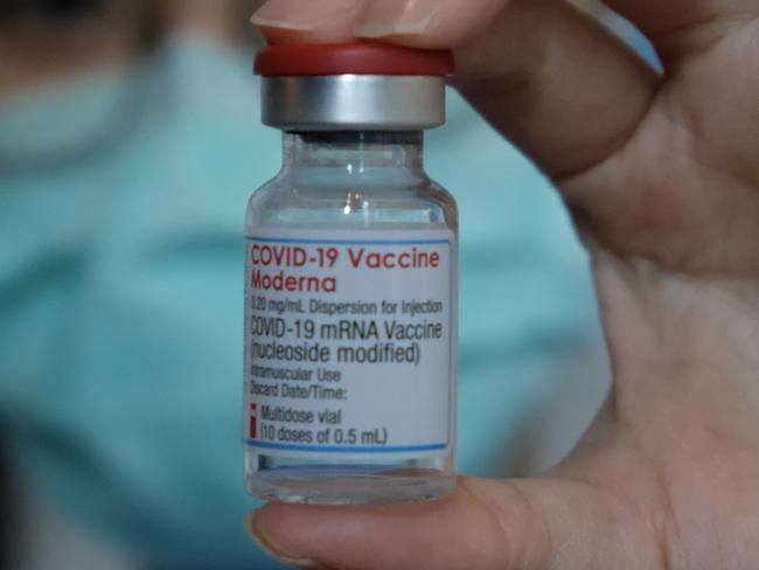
dist the glass vial at (352, 283) to the red flip-off cap at (353, 61) - 1 inch
camera range to the glass vial at (352, 283) - 8 inches
the vial label at (349, 343) distance from the spot at pixel (648, 426) - 2 inches
